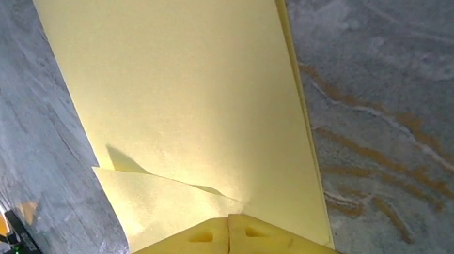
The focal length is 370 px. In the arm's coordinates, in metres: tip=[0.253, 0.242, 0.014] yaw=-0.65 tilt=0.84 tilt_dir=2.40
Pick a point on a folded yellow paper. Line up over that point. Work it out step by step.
Folded yellow paper: at (168, 39)
Where the gripper would land: (236, 230)
Offset right in the image ≈ -0.020 m
Offset up in the image ≈ 0.048 m
Image right, in the arm's axes = (cos(yaw), sin(yaw)) = (cos(-0.65), sin(-0.65)) = (0.796, -0.605)
Image up, in the arm's axes = (-sin(yaw), cos(yaw)) = (0.605, 0.796)
Move = offset right * image right + offset up * image up = -0.020 * (0.796, -0.605) + 0.048 * (0.605, 0.796) = (0.013, 0.050) m
Target = tip + move = (0.253, 0.242) + (0.013, 0.050) = (0.266, 0.292) m
Length of the move = sqrt(0.013^2 + 0.050^2) = 0.052 m
Lined up already (within 0.02 m)? 0.052 >= 0.02, so no
